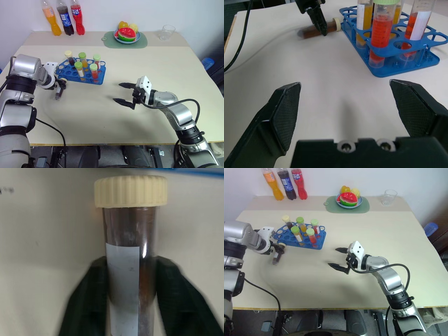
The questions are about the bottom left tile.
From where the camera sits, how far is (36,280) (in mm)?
121

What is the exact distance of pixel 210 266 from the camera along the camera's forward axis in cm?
10.8

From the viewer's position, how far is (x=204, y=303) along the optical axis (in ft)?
0.21

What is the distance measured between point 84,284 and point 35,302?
7.8 centimetres

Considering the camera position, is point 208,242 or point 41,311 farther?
point 41,311

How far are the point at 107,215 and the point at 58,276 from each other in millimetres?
64

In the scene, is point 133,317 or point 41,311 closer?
point 133,317

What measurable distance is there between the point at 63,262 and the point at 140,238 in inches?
2.46

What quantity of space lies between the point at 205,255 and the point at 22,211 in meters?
0.12

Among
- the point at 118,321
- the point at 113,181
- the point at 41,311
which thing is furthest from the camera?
the point at 41,311

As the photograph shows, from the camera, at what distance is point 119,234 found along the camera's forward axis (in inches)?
2.94

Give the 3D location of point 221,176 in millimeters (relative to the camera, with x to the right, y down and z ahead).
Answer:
(63, -44, 91)

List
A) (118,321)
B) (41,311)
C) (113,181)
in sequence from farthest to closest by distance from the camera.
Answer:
(41,311)
(118,321)
(113,181)

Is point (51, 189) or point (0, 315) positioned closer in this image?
point (51, 189)

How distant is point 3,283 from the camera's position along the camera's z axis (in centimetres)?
12.5

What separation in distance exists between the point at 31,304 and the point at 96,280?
0.08 meters

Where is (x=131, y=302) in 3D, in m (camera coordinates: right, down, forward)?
(0.010, 0.025, 0.082)

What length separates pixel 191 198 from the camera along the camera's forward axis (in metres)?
0.10

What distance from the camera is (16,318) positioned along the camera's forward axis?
13.5cm

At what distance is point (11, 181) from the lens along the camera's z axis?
0.326ft

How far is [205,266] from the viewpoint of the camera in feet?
0.35

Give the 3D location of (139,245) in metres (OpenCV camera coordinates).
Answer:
(0.012, -0.003, 0.074)

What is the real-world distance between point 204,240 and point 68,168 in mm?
94
